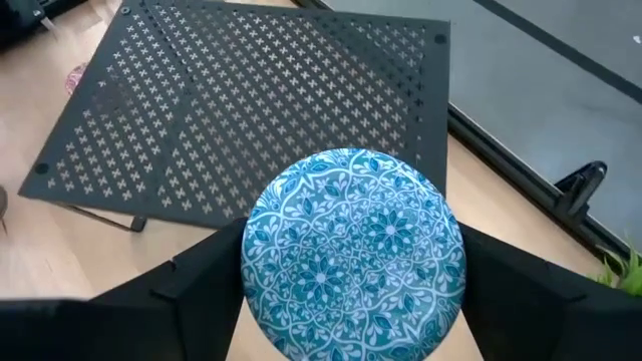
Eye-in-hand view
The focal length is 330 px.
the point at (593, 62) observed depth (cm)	143.4
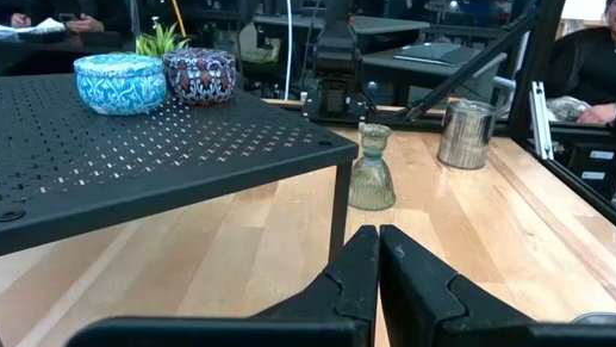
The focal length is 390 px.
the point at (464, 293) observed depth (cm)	6.4
